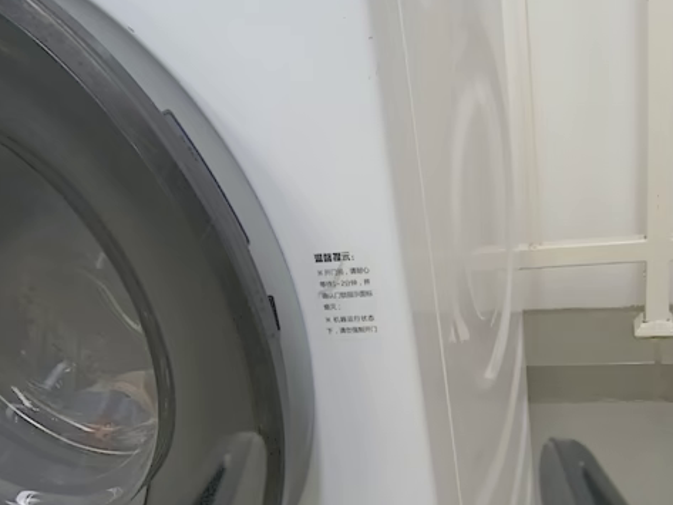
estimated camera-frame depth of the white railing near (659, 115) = 97.0 cm
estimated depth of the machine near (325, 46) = 32.9 cm
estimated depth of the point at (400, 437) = 37.4 cm
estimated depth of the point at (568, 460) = 8.9 cm
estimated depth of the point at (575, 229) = 110.1 cm
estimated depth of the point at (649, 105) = 97.8 cm
